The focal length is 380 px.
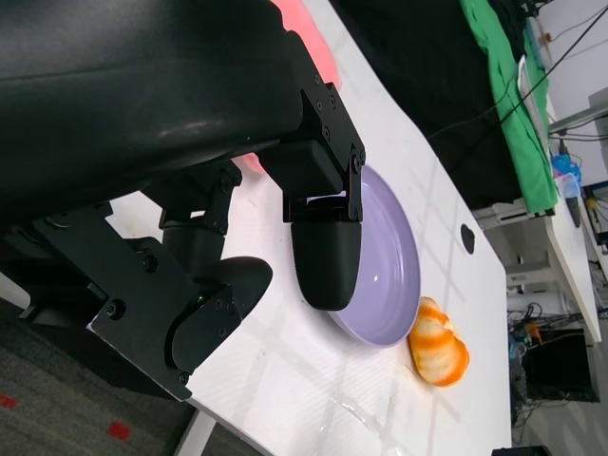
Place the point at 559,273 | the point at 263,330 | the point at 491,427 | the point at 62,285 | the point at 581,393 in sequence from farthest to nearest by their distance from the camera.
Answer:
1. the point at 581,393
2. the point at 559,273
3. the point at 491,427
4. the point at 263,330
5. the point at 62,285

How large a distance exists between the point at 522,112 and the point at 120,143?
40.35 inches

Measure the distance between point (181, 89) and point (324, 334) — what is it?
0.310 metres

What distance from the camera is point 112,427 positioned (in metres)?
0.835

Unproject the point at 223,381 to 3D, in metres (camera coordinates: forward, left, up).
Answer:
(0.259, 0.059, -0.106)

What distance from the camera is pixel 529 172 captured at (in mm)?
908

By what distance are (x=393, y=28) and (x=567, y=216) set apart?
3.214 feet

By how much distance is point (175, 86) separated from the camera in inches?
2.49

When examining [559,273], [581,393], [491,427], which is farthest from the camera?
[581,393]

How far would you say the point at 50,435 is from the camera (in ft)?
2.471

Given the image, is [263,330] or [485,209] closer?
[263,330]

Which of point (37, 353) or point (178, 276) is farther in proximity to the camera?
point (37, 353)

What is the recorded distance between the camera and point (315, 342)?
0.336 m

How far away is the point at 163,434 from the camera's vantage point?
2.990ft

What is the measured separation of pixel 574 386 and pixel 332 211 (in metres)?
2.805

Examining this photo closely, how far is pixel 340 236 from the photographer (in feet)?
0.387

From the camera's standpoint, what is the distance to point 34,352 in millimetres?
766

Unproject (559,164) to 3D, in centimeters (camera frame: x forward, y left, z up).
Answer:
(124.8, -83.5, 21.2)

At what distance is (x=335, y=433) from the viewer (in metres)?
0.326

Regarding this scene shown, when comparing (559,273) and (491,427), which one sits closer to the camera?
(491,427)

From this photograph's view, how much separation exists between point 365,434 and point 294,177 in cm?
32.2

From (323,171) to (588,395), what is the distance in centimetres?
287.0

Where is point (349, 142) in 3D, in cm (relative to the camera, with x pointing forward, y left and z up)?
(13.3, -1.4, 3.0)
